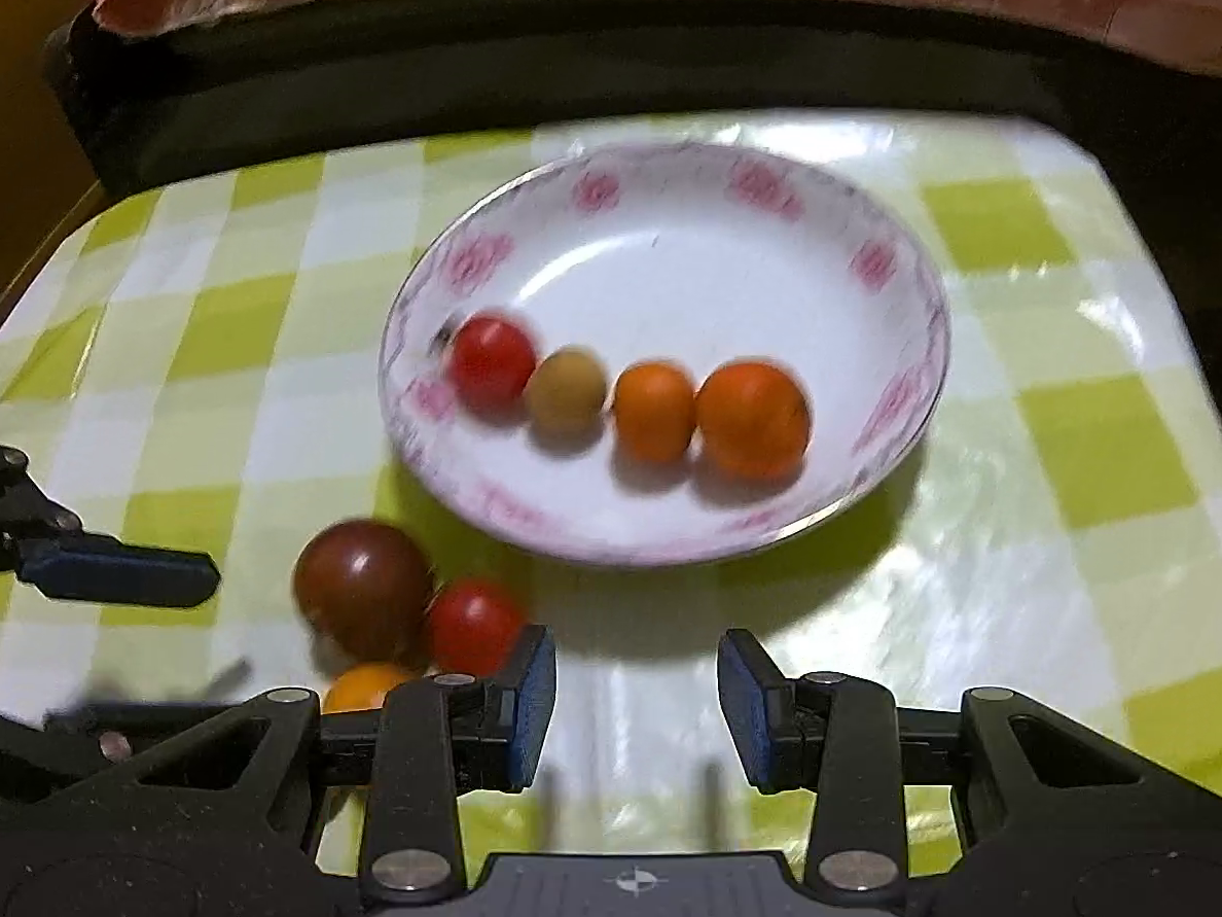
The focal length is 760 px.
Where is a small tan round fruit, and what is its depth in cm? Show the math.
Position in the image: (564, 392)
Edge pixels: (565, 348), (565, 435)
Size in the image = 435 - 348 = 87 px
Real size: about 2.7 cm
Depth = focal length * real size / size in the image = 760 * 2.7 / 87 = 23.6 cm
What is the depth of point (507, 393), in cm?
23.8
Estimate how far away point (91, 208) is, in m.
0.68
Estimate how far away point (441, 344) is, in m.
0.26
